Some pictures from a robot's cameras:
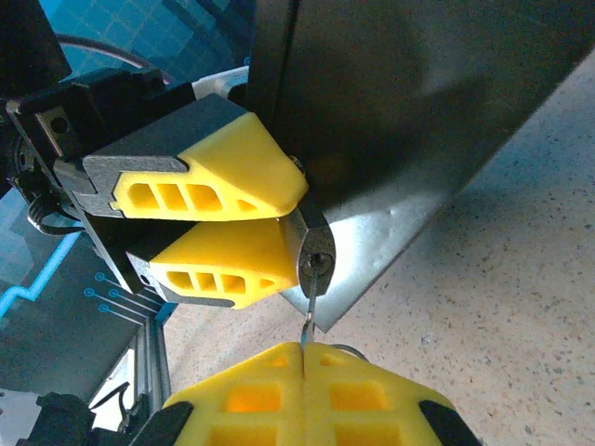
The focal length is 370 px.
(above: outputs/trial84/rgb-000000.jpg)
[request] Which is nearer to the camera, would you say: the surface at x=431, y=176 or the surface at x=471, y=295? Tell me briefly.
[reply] Going with the surface at x=431, y=176.
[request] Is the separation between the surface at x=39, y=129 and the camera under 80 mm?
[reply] No
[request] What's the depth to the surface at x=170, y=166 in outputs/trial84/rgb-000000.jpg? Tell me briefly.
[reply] Estimated at 114 mm.
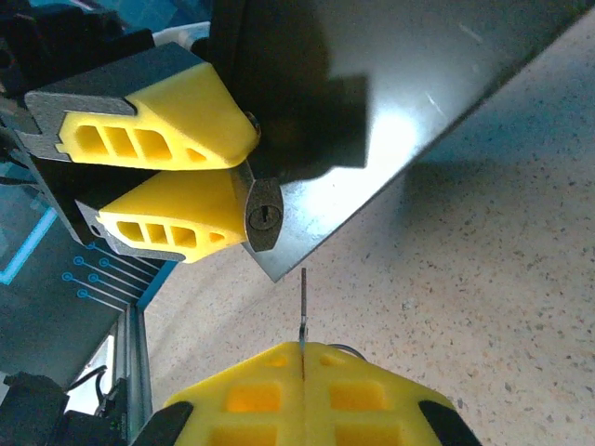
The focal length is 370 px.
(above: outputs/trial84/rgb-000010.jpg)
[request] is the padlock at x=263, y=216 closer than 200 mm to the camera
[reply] Yes
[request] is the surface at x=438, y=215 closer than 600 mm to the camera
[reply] Yes
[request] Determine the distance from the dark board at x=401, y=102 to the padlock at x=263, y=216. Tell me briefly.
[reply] Looks like 56 mm.
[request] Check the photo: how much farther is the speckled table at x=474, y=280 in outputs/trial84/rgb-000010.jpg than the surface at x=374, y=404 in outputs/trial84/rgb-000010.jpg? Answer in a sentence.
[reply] The speckled table at x=474, y=280 in outputs/trial84/rgb-000010.jpg sits 157 mm further back.
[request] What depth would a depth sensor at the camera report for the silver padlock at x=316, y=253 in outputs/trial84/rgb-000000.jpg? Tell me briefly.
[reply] About 117 mm.
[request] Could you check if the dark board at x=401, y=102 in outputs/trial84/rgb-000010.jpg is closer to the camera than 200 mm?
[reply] Yes
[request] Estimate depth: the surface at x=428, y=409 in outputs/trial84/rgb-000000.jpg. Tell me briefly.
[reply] Somewhere near 60 mm.
